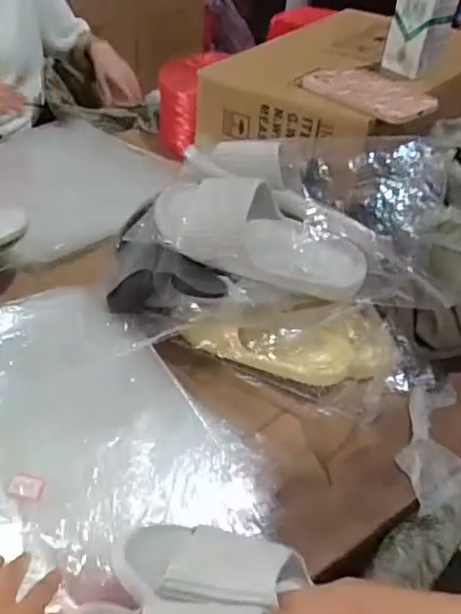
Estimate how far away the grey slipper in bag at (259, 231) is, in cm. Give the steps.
Opposite edges: (155, 198), (367, 269)
Physical span ≈ 26.3 cm
Span in the image = √((367 - 155)² + (269 - 198)²) = 224 px
Focal length ≈ 550 px
Distance from the camera = focal length · physical span / span in the image = 550 · 26.3 / 224 = 64.6 cm
